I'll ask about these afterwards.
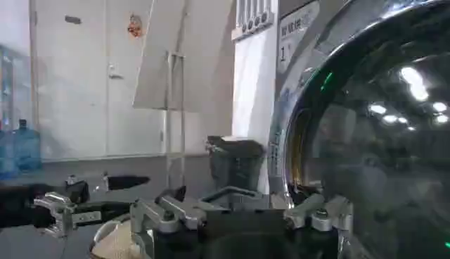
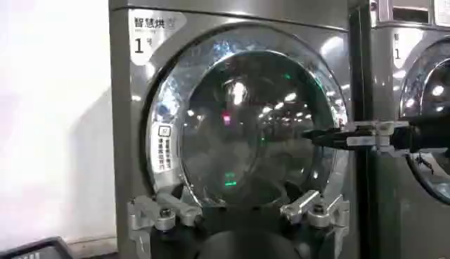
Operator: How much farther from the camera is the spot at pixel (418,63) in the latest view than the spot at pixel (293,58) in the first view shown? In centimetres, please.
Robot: 25.9 centimetres
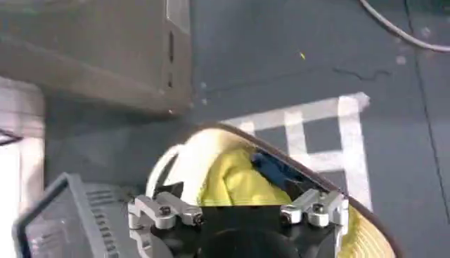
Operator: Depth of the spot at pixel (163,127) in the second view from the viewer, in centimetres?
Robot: ~51.6 centimetres
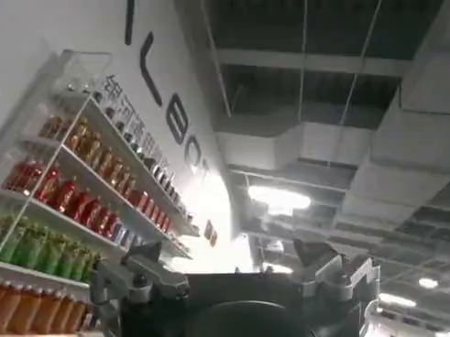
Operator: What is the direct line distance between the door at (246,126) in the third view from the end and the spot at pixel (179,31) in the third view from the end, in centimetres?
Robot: ~29.1 centimetres
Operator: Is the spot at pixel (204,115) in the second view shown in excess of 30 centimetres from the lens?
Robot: Yes
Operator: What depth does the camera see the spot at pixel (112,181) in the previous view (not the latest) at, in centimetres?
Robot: ~95.9 centimetres
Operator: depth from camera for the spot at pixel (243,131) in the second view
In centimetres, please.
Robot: ~63.8 centimetres
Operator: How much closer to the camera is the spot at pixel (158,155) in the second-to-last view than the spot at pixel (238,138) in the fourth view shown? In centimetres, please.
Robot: 414.6 centimetres
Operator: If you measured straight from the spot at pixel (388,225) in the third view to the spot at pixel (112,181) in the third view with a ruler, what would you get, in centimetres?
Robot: ~95.4 centimetres
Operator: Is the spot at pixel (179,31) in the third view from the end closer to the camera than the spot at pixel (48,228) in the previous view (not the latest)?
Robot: Yes
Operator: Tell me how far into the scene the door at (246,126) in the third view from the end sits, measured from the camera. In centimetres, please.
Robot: ~64.0 centimetres
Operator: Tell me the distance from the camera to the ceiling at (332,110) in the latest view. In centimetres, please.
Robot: ~479.8 centimetres
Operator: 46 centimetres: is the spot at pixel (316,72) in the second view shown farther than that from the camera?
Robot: Yes
